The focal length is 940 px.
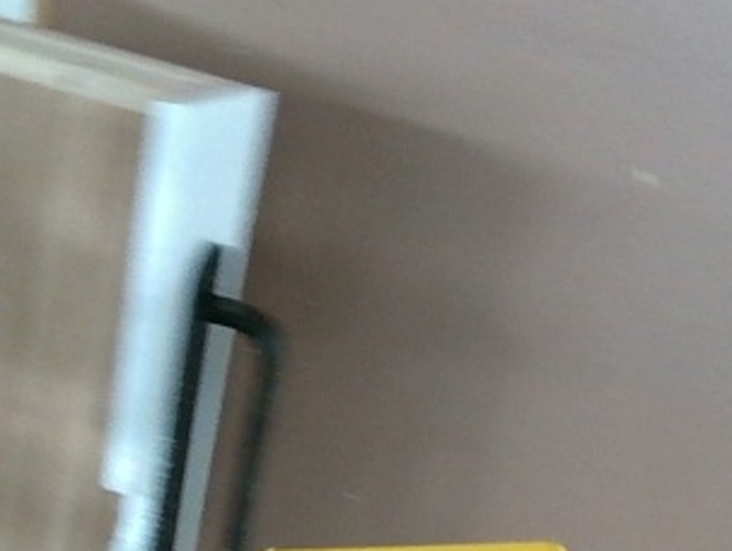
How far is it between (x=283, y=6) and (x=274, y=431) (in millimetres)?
226

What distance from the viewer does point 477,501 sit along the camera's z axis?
510mm

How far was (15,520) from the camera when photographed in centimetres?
44.1

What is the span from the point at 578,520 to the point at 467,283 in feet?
0.477

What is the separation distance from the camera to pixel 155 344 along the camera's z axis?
1.092 feet

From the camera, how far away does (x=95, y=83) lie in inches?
14.16

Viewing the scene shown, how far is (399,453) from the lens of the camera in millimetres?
516

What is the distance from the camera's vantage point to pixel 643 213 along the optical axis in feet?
1.477

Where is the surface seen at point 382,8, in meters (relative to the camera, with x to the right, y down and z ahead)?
(0.010, -0.126, 0.465)

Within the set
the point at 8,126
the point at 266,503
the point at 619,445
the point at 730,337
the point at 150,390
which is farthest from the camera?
the point at 266,503

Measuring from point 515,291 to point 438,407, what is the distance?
0.078 metres

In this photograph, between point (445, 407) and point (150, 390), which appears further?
point (445, 407)

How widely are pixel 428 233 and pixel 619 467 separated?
0.161 m

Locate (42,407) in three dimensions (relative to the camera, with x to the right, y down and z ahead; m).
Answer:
(-0.139, 0.058, 0.420)

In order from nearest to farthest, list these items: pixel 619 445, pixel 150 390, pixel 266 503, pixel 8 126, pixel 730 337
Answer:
pixel 150 390, pixel 8 126, pixel 730 337, pixel 619 445, pixel 266 503

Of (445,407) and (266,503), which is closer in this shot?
(445,407)

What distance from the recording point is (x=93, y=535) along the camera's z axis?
1.421 feet

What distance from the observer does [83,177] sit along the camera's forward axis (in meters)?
0.390

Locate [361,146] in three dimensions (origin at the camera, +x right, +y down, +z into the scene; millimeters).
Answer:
(-1, -64, 482)

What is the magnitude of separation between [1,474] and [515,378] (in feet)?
0.824

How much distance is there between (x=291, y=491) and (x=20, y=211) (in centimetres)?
22.7

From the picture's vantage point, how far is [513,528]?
0.507 metres
